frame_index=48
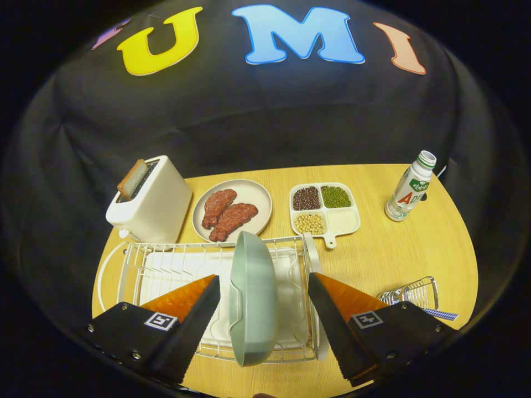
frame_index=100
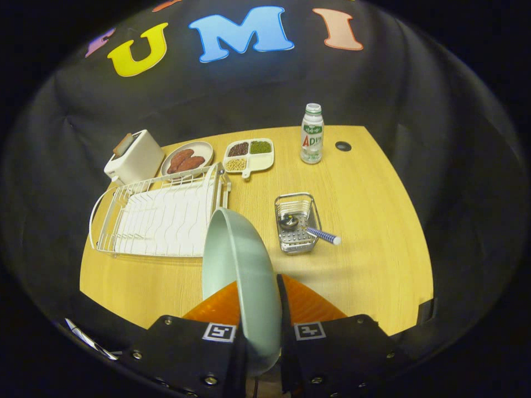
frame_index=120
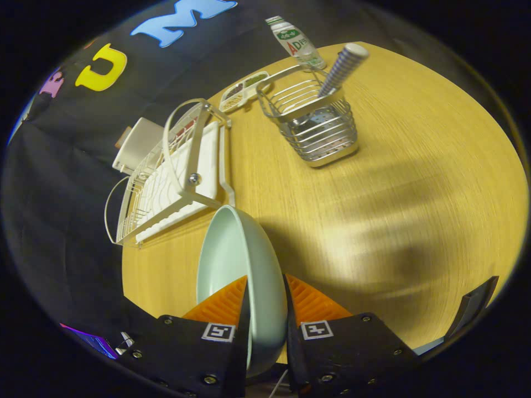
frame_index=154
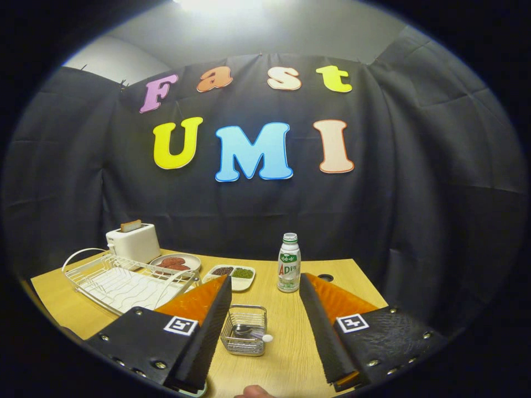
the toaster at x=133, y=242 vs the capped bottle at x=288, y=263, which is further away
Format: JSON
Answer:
{"value": "toaster"}
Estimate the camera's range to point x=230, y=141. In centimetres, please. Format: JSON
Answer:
{"value_cm": 77.2}
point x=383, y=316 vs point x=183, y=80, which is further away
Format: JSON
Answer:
{"value": "point x=183, y=80"}
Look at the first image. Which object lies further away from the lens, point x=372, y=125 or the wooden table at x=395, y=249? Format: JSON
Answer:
{"value": "point x=372, y=125"}
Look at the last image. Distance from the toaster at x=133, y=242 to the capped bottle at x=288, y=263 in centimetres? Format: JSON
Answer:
{"value_cm": 53.3}
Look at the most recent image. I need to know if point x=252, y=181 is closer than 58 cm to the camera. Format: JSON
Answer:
{"value": false}
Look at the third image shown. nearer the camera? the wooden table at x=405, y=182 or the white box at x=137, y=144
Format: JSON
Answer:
{"value": "wooden table"}
